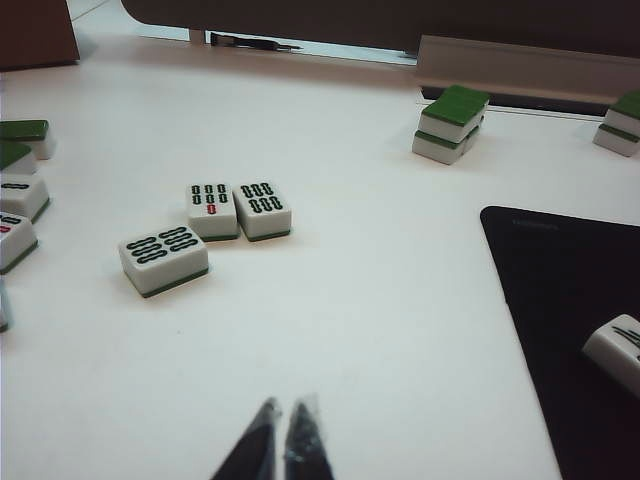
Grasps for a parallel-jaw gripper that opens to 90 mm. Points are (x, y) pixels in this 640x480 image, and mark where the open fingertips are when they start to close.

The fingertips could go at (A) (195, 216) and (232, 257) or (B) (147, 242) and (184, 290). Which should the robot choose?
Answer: B

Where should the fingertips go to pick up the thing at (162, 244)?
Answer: [[102, 281], [220, 250]]

